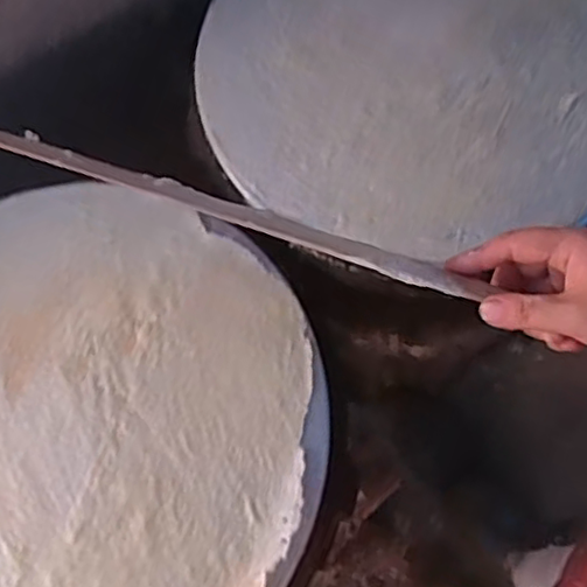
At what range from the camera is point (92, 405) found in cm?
51.5

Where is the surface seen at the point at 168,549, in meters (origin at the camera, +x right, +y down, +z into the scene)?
(-0.080, 0.164, 0.484)

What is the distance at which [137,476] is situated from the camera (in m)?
0.50

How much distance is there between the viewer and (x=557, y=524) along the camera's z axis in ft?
3.96

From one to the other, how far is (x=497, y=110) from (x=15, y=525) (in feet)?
1.49

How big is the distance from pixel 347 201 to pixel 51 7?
361 mm

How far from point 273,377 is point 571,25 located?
0.37 metres

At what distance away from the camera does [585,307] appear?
0.40 meters

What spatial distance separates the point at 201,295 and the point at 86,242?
0.333ft

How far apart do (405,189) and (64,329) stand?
271mm

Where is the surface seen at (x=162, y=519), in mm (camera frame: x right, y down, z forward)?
(-85, 147, 488)

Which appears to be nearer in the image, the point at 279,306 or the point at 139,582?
the point at 139,582

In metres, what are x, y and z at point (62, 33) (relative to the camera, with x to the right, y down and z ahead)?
(-0.225, -0.256, 0.710)

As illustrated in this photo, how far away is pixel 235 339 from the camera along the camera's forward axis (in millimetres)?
525

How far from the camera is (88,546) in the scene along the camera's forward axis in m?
0.49

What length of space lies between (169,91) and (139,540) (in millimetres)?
536

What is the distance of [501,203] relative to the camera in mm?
529

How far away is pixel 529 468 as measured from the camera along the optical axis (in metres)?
1.23

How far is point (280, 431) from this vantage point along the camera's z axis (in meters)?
0.50
